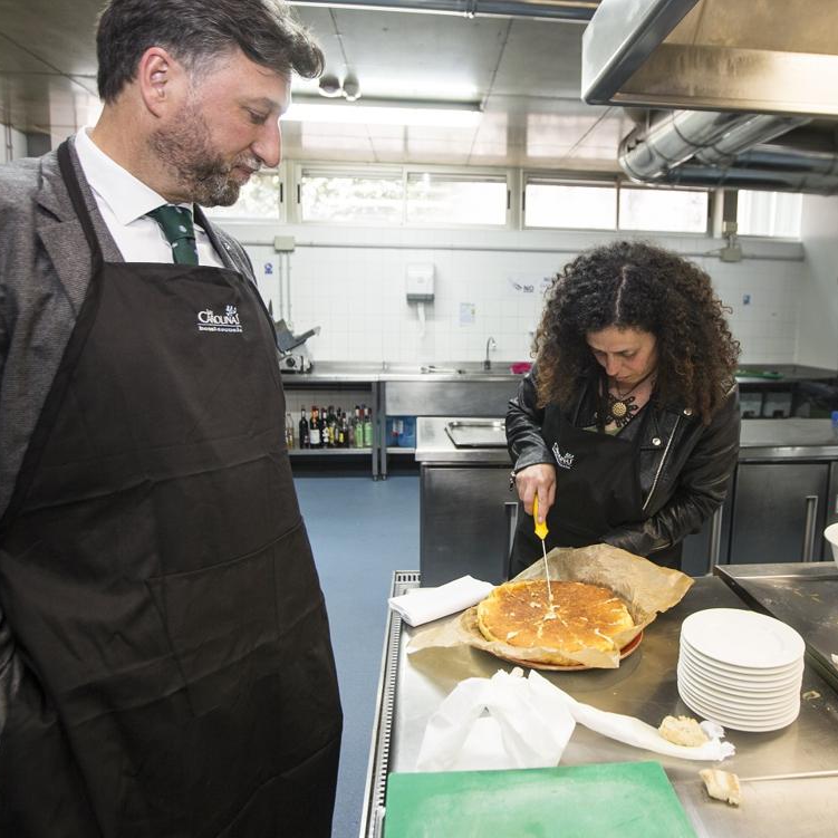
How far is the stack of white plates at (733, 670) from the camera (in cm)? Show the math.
Edges: (676, 670), (804, 670)
Physical size ~ 18.2 cm
Size in the image = 804 - 676 = 128 px
Focal length ~ 660 px
Distance from the camera = focal length * physical size / size in the image = 660 * 18.2 / 128 = 93.8 cm
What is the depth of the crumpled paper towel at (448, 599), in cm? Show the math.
Edges: (397, 614), (488, 582)
Physical size ~ 18.6 cm
Size in the image = sqrt((488 - 397)**2 + (614 - 582)**2) = 96 px
Distance from the camera = focal length * physical size / size in the image = 660 * 18.6 / 96 = 127.9 cm
